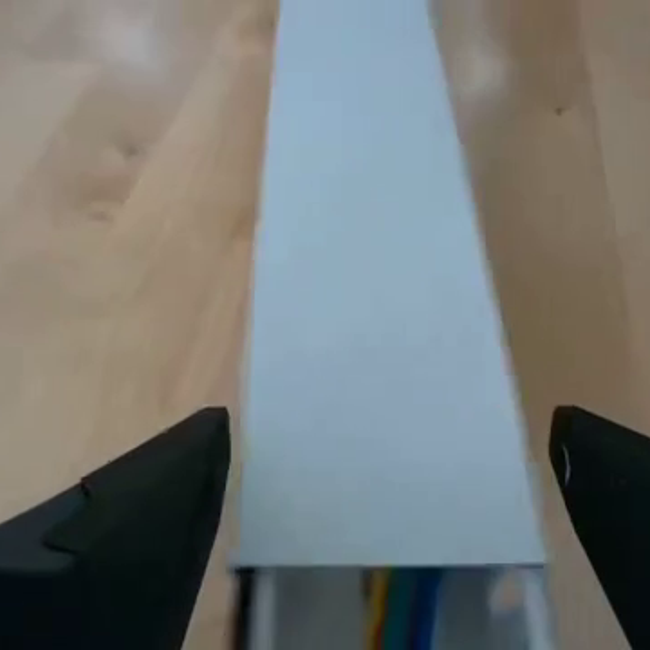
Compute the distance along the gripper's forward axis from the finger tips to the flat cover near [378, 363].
0.5 cm forward.
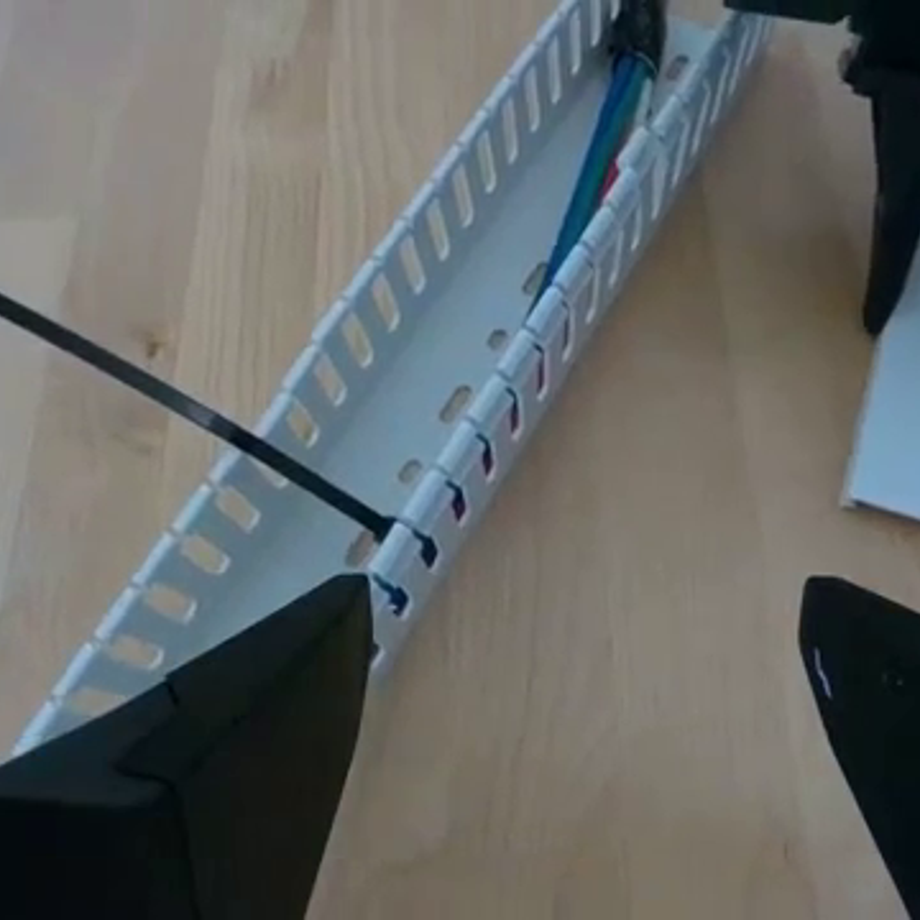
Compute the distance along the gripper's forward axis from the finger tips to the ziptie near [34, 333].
17.4 cm forward.
